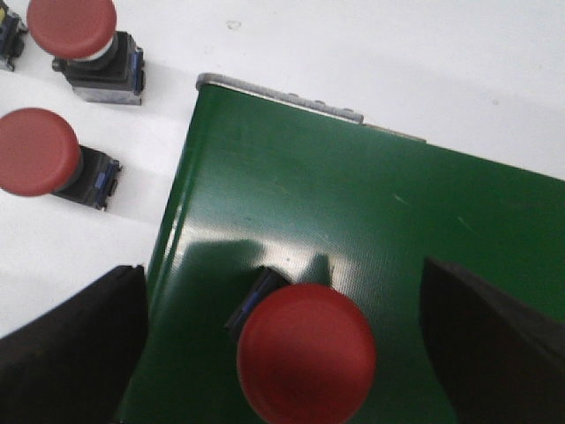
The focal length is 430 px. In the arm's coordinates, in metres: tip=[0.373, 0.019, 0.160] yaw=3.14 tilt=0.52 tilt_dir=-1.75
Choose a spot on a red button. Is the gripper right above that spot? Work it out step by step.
Red button: pixel (306, 351)
Spot straight below the gripper: (279, 315)
Offset right in the picture ≈ 0.008 m
Offset up in the picture ≈ -0.009 m
Picture right, in the arm's axes = (cos(yaw), sin(yaw)) = (cos(3.14), sin(3.14)) = (-1.000, 0.002)
Picture up, in the arm's axes = (-sin(yaw), cos(yaw)) = (-0.002, -1.000)
Move = offset right × picture right + offset up × picture up = 0.008 × (-1.000, 0.002) + (-0.009) × (-0.002, -1.000) = (-0.008, 0.009) m
Goal = tip + move = (0.373, 0.019) + (-0.008, 0.009) = (0.365, 0.028) m
Length of the move = √((-0.008)² + 0.009²) = 0.012 m
Lined up (within 0.02 m)? 0.012 < 0.02, so yes
